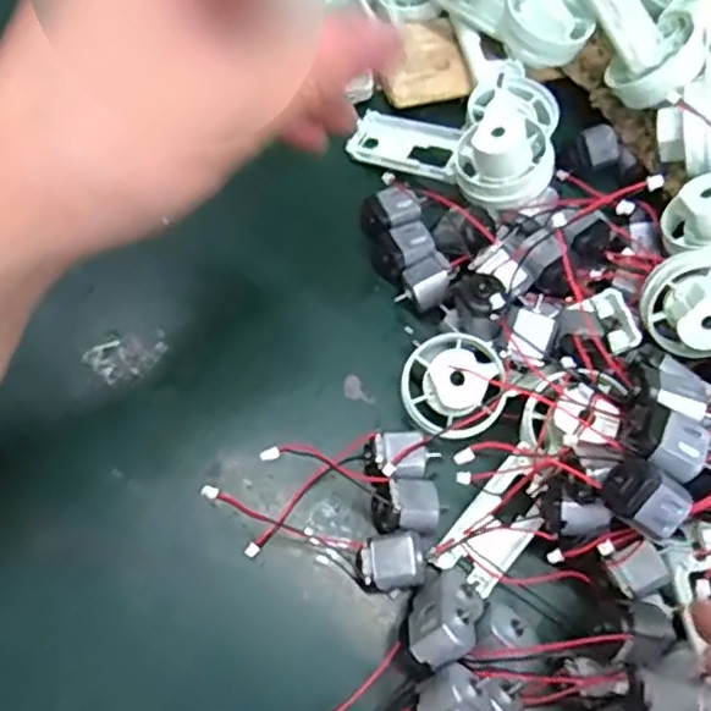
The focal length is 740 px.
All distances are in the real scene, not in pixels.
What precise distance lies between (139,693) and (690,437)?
209 mm

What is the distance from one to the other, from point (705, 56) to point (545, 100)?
0.068 m

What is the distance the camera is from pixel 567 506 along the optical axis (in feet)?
0.823

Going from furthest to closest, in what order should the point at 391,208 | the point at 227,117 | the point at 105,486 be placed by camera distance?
1. the point at 391,208
2. the point at 105,486
3. the point at 227,117

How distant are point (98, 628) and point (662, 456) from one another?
0.680 ft

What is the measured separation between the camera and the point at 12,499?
0.280m

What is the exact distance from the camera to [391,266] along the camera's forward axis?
31.3 centimetres

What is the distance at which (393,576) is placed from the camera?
262 mm

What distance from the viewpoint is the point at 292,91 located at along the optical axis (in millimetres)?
195

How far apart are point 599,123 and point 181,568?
0.873 ft

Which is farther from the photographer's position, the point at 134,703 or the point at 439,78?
the point at 439,78

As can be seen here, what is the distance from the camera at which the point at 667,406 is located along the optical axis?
0.238 m

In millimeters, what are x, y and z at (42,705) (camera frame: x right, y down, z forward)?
(-111, 124, 262)

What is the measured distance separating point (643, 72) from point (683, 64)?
0.053ft

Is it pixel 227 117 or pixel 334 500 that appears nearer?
pixel 227 117

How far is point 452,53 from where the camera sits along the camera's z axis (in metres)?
0.355

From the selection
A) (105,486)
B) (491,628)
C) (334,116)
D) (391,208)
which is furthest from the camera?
(391,208)

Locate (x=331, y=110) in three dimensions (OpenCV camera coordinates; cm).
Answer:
(-0.7, -7.3, 21.9)

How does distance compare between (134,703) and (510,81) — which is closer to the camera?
(134,703)

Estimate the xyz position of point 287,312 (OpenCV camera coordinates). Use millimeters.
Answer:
(-29, -19, 320)

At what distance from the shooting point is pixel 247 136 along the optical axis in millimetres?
197

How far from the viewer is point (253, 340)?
315 mm

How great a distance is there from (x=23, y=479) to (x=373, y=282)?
0.162 metres
